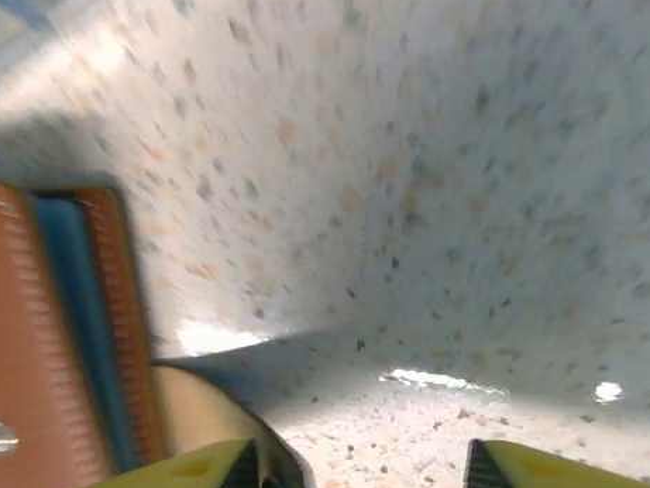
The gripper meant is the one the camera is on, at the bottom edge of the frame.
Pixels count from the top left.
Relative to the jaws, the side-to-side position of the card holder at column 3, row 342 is seventy millimetres left.
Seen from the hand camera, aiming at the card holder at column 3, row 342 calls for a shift up.
